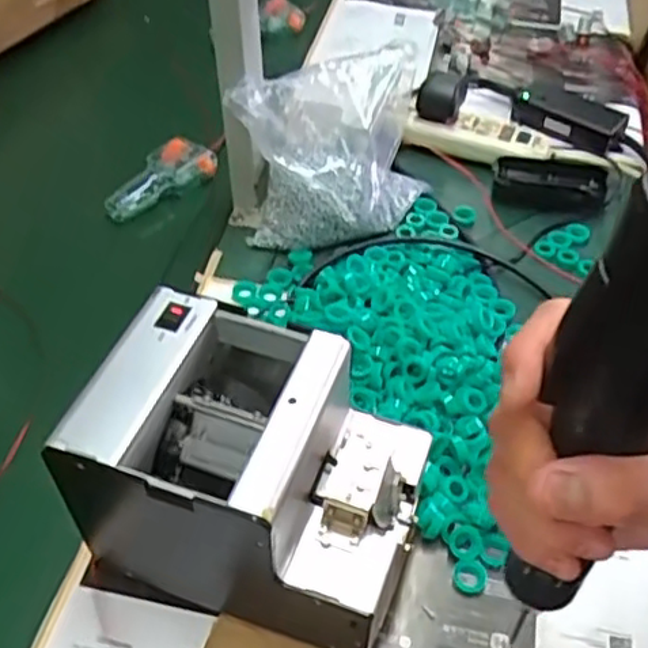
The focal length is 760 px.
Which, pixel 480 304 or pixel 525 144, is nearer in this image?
pixel 480 304

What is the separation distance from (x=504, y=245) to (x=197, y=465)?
388 millimetres

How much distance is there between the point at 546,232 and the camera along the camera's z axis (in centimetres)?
74.0

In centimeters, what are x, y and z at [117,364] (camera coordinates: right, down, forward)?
(-11.3, 2.3, 41.8)

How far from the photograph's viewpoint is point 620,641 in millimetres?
461

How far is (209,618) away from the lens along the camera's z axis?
0.466 m

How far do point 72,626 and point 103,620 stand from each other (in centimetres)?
1.9

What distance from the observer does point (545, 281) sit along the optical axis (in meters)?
0.670

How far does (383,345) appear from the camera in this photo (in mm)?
590

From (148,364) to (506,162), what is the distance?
480 millimetres

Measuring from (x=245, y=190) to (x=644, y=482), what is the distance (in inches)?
21.20

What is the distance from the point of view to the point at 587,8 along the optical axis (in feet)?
3.417

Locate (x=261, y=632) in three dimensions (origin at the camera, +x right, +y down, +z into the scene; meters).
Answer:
(-0.038, 0.190, 0.457)

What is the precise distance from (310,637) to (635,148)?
24.77 inches

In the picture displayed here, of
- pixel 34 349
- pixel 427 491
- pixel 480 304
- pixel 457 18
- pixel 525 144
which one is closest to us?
pixel 427 491

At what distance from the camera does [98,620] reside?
1.522ft

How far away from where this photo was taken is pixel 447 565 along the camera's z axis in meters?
0.500

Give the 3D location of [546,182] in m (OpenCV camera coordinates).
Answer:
(0.222, -0.140, 0.765)

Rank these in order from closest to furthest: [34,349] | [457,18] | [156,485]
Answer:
[156,485], [34,349], [457,18]

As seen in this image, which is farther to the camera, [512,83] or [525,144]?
[512,83]

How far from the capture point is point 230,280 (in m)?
0.675

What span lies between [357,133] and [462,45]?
30.1 centimetres

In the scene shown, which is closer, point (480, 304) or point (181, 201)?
point (480, 304)
